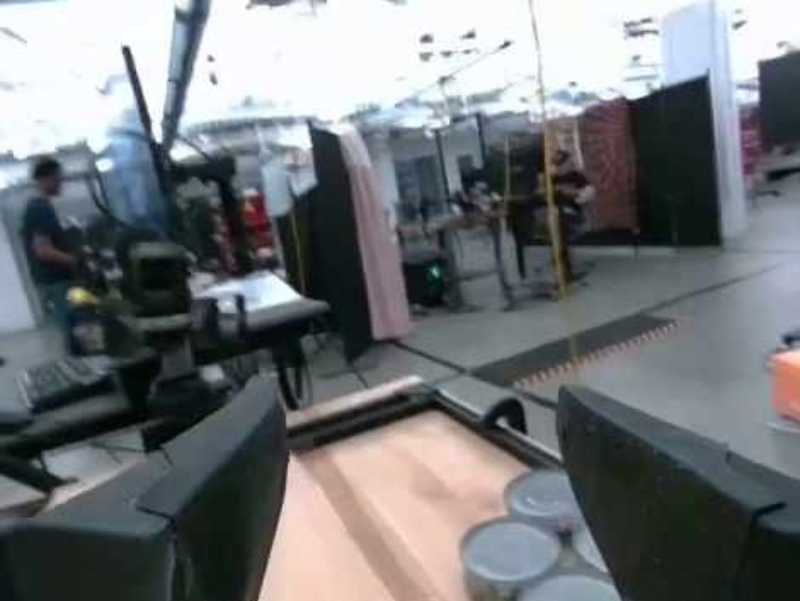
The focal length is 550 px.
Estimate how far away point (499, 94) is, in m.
5.496
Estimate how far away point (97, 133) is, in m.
4.838
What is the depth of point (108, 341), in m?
0.571
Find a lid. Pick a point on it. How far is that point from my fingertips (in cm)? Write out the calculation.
Where the fingertips would meet: pixel (429, 406), depth ≈ 10.9 cm
Lid: pixel (509, 550), depth ≈ 47.0 cm
Ahead = object depth − fingertip depth = 47.0 − 10.9 = 36.1 cm
Right of the fingertips ≈ 10.4 cm
Down from the fingertips ≈ 18.5 cm
Straight-line distance = √(ahead² + right² + down²) = √(36.1² + 10.4² + 18.5²) = 41.9 cm
